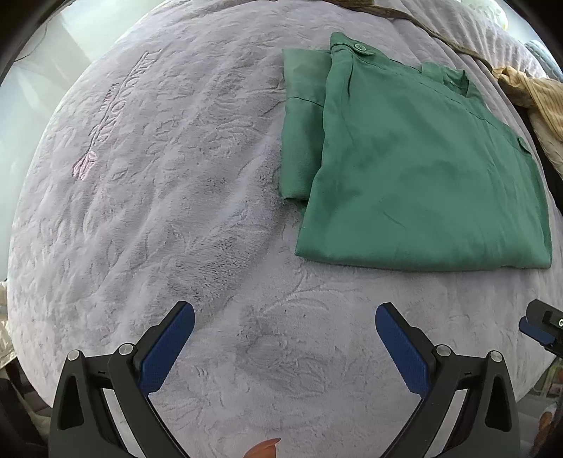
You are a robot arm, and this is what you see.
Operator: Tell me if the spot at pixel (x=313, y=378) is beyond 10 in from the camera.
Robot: Nope.
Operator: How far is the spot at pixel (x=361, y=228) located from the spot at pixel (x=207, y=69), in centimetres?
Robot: 37.3 cm.
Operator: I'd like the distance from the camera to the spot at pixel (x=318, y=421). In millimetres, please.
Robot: 184 mm.
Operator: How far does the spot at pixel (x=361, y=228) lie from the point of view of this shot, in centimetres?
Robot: 20.9 cm.
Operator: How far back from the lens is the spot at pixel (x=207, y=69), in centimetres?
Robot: 28.6 cm.
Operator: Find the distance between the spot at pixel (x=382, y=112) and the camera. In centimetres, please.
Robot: 20.7 cm.
